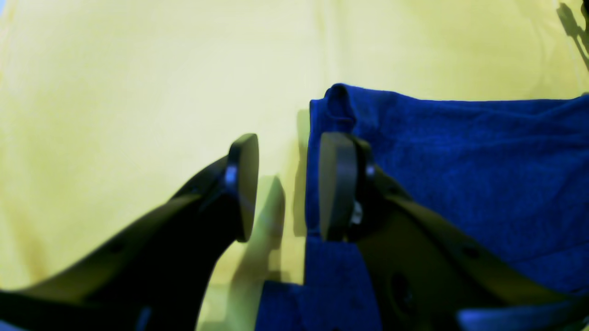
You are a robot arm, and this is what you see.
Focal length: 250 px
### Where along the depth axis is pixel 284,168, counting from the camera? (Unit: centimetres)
16.7 cm.

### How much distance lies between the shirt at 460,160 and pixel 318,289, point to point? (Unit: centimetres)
14.2 cm.

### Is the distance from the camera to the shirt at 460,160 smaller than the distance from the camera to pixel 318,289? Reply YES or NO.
NO.

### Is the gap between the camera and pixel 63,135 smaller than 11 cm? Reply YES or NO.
NO.

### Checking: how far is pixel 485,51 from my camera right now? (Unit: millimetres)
211 mm.

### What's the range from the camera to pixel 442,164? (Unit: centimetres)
18.8 cm.

